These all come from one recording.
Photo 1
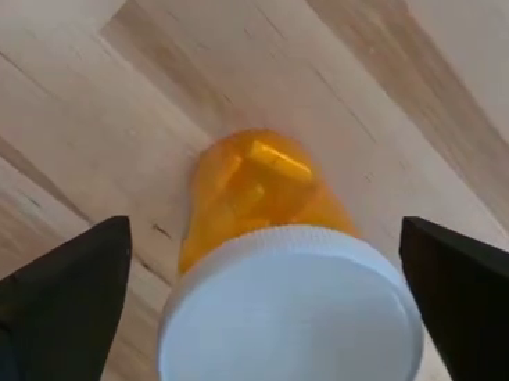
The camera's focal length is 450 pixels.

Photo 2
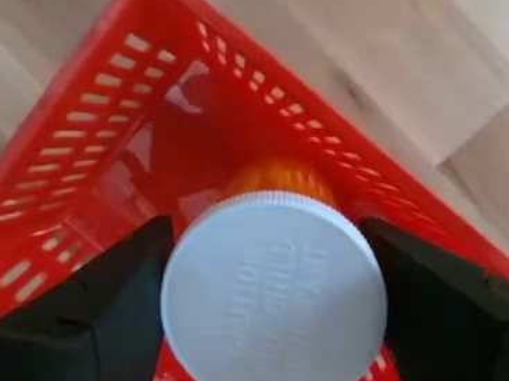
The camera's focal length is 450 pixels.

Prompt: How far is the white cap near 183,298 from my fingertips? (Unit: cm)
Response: 3.3

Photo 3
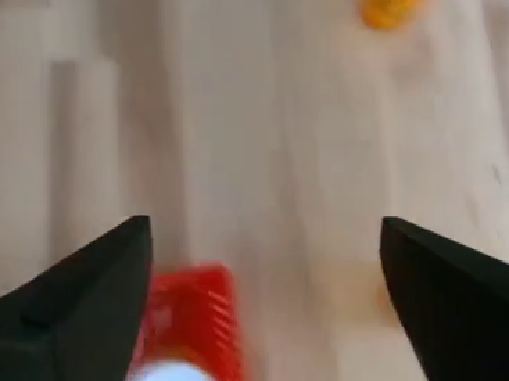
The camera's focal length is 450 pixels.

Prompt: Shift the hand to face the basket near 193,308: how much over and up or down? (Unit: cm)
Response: left by 3.0, down by 10.4

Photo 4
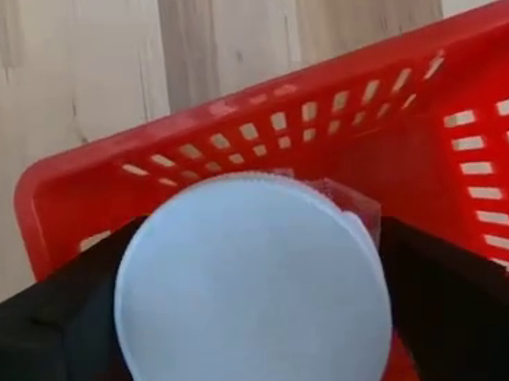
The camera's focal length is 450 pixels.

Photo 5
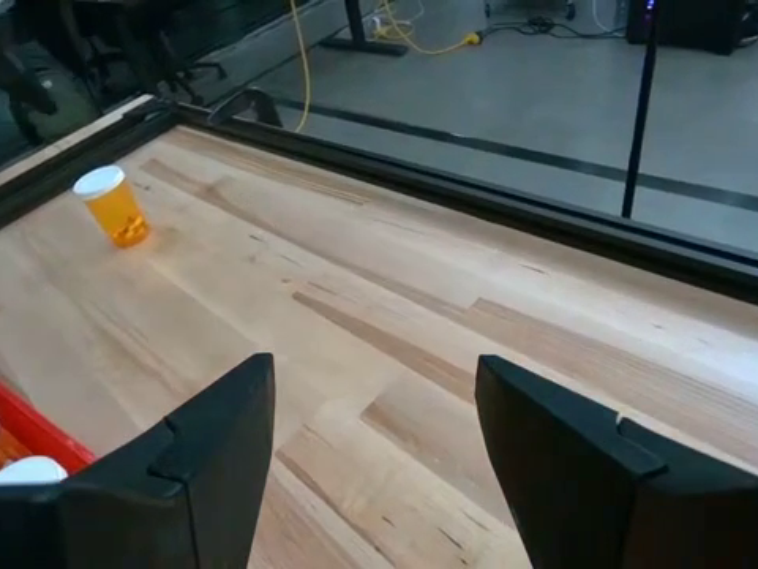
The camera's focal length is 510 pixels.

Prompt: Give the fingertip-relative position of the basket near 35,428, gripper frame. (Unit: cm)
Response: left by 16.9, down by 11.0, forward by 12.9

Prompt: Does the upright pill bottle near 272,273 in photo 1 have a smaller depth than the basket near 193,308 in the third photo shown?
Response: Yes

